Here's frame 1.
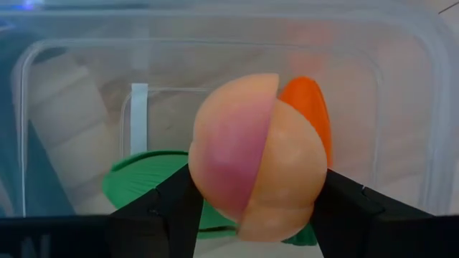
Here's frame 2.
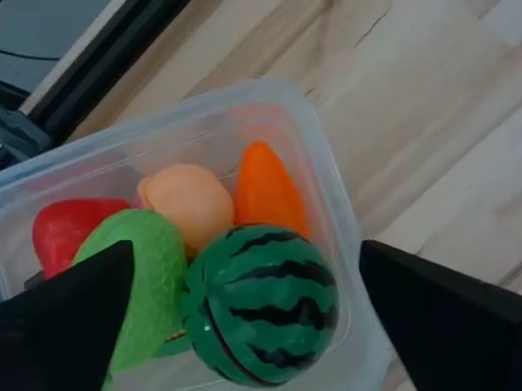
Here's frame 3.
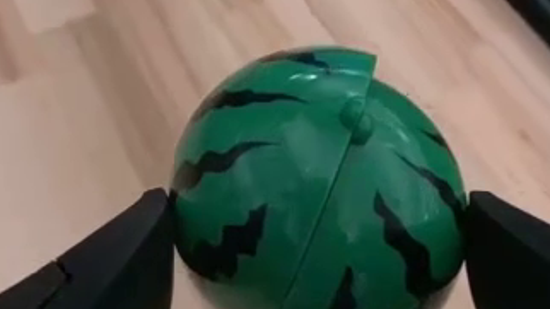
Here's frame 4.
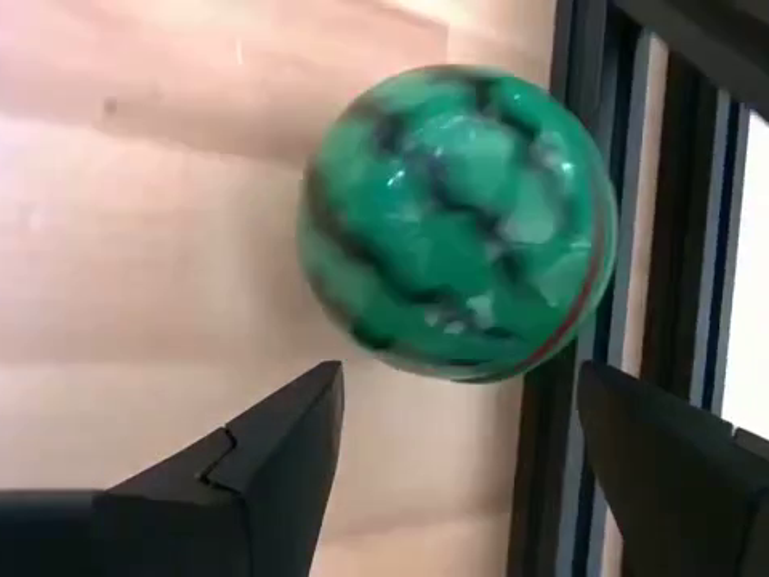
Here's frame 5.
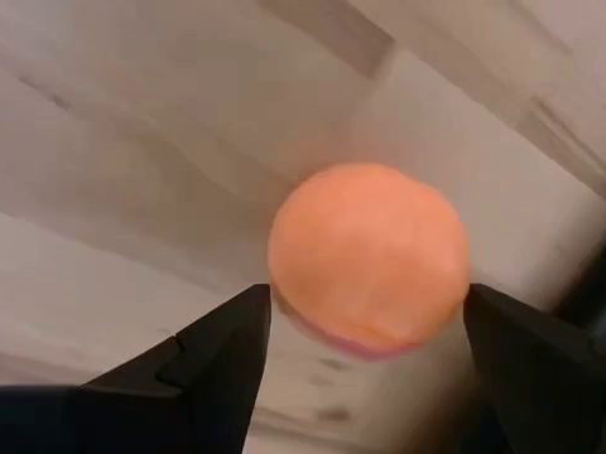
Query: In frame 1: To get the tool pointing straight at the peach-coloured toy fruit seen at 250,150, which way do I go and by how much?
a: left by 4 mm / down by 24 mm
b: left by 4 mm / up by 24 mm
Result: b
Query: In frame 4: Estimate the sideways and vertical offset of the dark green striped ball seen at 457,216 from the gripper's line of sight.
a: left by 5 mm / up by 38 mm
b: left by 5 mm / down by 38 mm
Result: a
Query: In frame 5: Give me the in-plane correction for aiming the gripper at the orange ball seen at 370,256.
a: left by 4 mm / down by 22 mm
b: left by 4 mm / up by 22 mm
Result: b
